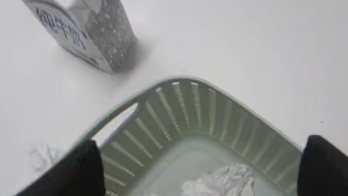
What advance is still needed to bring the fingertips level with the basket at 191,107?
13.1 cm ahead.
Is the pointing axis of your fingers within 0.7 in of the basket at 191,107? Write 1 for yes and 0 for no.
0
